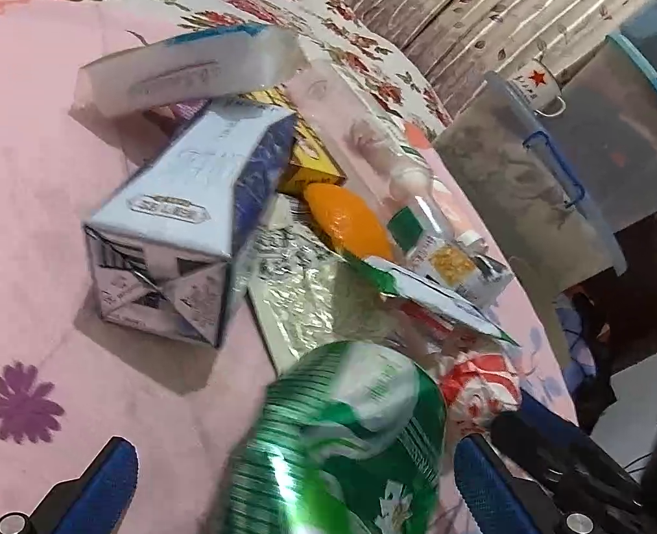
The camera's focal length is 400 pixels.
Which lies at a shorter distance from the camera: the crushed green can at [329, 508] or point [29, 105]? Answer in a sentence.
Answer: The crushed green can at [329, 508] is the nearer one.
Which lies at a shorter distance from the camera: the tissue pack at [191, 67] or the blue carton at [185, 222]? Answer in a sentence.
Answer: The blue carton is the nearer one.
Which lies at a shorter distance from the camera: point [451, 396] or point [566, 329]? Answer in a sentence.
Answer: Point [451, 396] is the nearer one.
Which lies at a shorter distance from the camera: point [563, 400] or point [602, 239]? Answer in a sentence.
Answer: Point [563, 400] is the nearer one.
